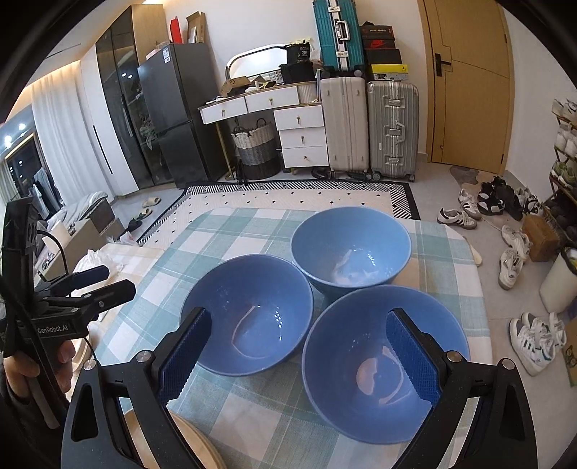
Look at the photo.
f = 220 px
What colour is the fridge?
The fridge is dark grey.
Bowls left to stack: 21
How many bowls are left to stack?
There are 21 bowls left to stack.
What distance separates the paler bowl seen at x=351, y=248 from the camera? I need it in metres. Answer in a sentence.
From the lens, the paler bowl seen at x=351, y=248 is about 0.39 m away.
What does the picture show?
Three blue bowls sit on a checked tablecloth in front of a black gripper, with suitcases, drawers, a fridge and shoes in the room behind.
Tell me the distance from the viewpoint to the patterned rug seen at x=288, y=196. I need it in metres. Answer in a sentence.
The camera is separated from the patterned rug seen at x=288, y=196 by 1.59 m.
